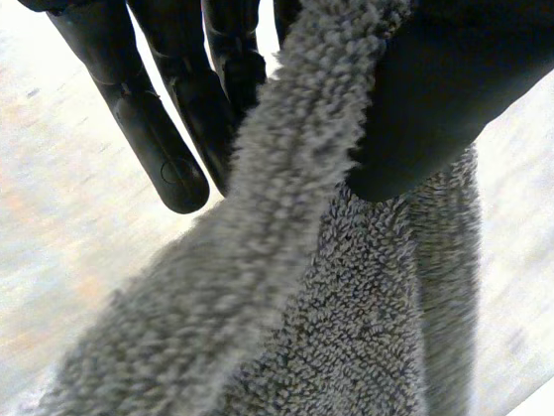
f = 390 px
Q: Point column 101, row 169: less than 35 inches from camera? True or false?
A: true
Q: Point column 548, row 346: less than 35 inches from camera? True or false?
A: true
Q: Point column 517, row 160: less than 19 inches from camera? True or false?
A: false
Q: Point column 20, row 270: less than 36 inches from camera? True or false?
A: true
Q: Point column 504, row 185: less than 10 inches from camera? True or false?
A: false
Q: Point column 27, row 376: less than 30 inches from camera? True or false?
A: true
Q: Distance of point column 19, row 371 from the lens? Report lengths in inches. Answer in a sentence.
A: The image puts point column 19, row 371 at a depth of 19.1 inches.
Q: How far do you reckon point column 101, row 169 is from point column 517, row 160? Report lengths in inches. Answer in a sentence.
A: The distance from point column 101, row 169 to point column 517, row 160 is 27.3 inches.
